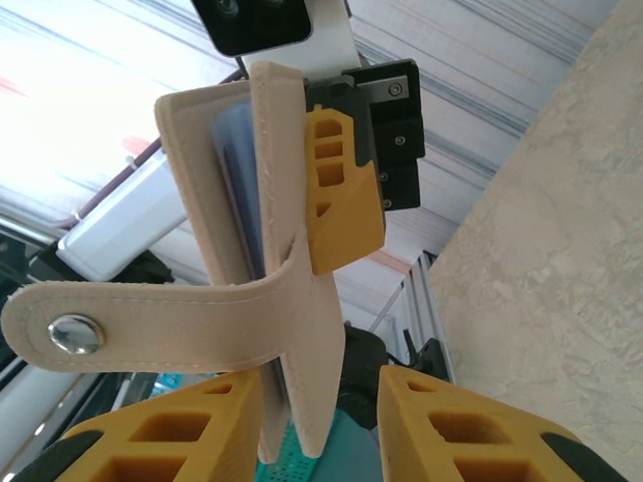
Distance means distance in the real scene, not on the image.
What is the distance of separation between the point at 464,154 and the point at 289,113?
58.9 cm

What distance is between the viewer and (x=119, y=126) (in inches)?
26.82

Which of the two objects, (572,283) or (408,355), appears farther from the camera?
(408,355)

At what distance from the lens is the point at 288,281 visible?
9.0 centimetres

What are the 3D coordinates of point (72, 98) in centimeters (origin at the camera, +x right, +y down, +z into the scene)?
(-41.4, -23.6, 66.6)

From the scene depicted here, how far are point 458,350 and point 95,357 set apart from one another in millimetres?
477

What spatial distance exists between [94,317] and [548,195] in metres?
0.483

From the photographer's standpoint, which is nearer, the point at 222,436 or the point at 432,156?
the point at 222,436

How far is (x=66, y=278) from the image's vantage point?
14.60 inches

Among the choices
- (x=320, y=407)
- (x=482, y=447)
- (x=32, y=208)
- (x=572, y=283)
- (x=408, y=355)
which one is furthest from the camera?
(x=32, y=208)

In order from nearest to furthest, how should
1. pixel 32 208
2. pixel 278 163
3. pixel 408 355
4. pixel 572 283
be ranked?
1. pixel 278 163
2. pixel 572 283
3. pixel 408 355
4. pixel 32 208

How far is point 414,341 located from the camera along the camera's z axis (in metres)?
0.616

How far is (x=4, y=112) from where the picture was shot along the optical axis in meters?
0.685

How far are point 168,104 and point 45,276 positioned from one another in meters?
0.374

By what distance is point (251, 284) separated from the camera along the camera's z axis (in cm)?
8.4

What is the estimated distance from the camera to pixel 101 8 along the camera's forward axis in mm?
601

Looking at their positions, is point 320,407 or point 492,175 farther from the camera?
point 492,175

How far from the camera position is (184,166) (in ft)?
0.274

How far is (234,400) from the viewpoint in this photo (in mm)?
75

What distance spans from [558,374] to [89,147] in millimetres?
753

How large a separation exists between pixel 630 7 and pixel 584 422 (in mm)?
451

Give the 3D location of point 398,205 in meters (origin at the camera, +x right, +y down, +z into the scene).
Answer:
(0.038, -0.018, 0.203)

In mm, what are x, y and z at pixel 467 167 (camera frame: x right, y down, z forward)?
(231, -117, 646)
